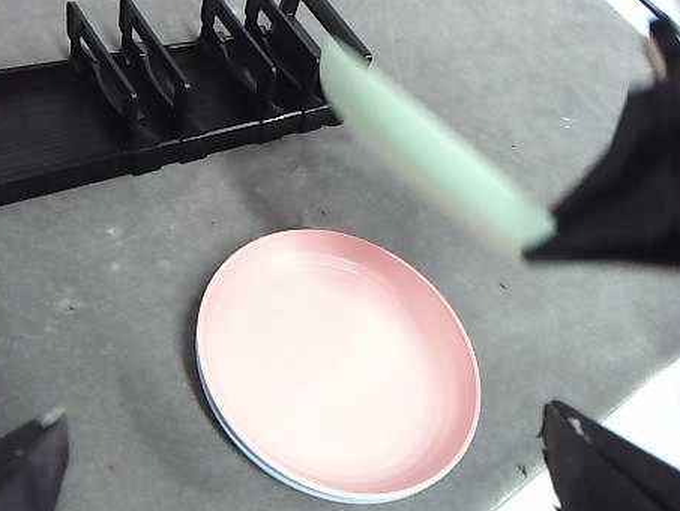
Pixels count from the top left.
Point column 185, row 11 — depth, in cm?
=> About 65.8 cm.
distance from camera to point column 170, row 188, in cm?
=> The depth is 52.7 cm.
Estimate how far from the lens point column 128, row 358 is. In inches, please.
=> It's about 17.1 in away.
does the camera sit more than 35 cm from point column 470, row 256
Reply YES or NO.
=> YES.
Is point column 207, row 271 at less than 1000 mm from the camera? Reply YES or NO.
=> YES.
